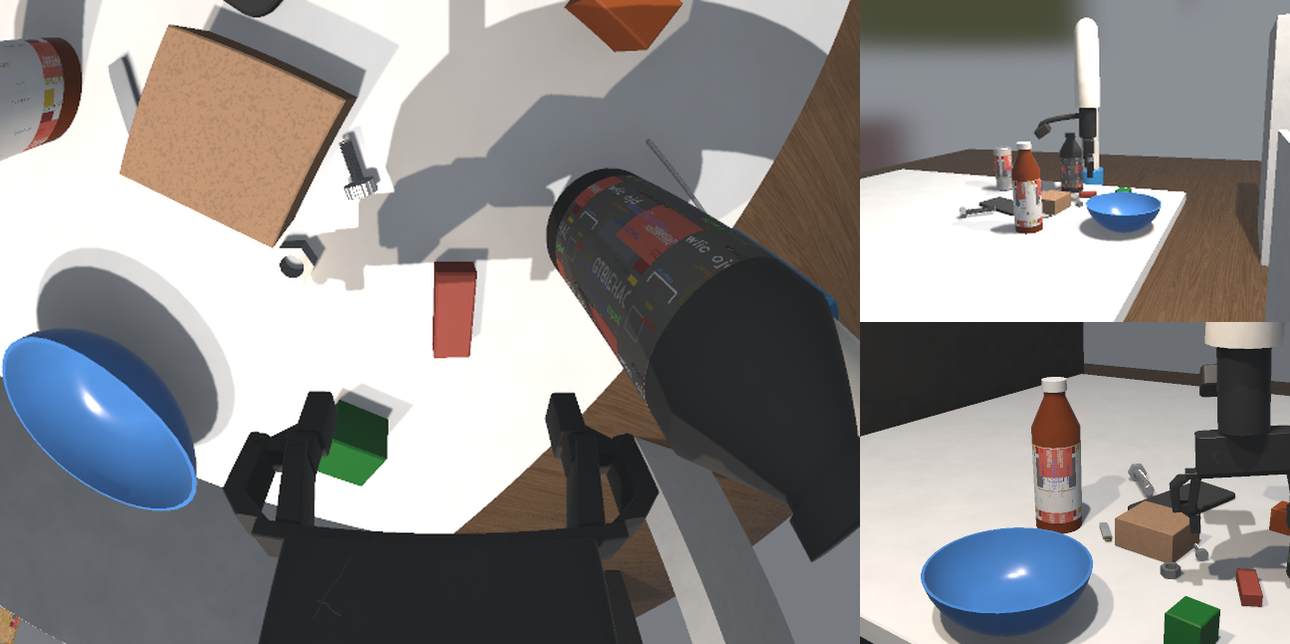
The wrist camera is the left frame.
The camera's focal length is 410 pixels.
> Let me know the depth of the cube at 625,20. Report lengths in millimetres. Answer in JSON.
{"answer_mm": 112}
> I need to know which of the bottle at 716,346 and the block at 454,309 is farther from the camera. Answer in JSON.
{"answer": "block"}
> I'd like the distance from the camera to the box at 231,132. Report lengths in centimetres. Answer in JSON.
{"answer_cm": 12.4}
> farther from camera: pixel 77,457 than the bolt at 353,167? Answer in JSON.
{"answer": true}
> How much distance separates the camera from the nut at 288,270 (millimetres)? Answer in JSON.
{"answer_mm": 192}
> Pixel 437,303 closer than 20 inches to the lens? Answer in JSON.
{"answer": true}
